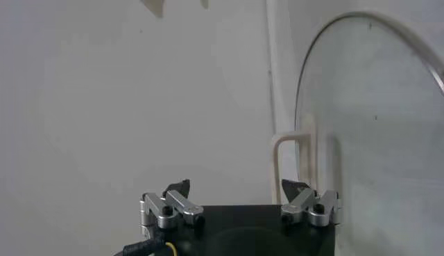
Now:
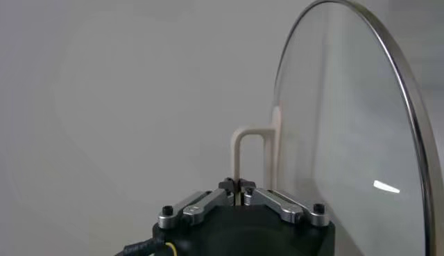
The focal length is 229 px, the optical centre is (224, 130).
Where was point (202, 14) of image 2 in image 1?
[162, 56]
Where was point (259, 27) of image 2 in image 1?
[213, 62]
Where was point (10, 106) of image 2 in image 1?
out of view
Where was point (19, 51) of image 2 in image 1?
[0, 104]
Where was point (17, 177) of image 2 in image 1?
out of view
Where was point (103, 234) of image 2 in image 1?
out of view
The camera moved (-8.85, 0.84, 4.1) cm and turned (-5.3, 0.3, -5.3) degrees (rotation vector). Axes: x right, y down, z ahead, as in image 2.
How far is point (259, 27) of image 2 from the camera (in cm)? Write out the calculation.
In image 1: (213, 62)
Lens distortion: small
Without the rotation = (213, 62) rotated by (5.3, -0.3, 5.3) degrees = (219, 37)
Parallax in x = 219 - 259 = -40 px
Pixels from centre = 219 - 224 = -5 px
Depth = (focal length × move right - pixels from centre × move ahead) / parallax = (229 × (-8.85) - (-5) × 4.1) / (-40) = (-2026.65 - (-20.5)) / (-40) = -2006.15 / (-40) = 50.2 cm
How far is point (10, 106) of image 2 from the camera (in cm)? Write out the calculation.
In image 1: out of view, so can't triangulate
Depth by eye ≈ 51.2 cm
